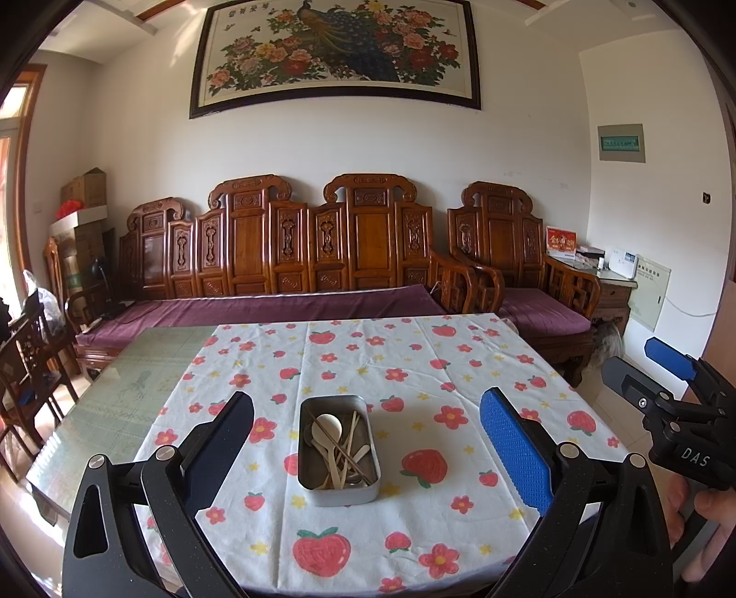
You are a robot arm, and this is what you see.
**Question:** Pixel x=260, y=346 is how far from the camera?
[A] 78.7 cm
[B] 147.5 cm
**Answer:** [A]

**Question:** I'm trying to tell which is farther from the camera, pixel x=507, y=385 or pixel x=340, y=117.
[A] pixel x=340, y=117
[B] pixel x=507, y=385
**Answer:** [A]

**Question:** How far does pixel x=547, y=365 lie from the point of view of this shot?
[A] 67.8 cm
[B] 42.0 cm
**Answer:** [A]

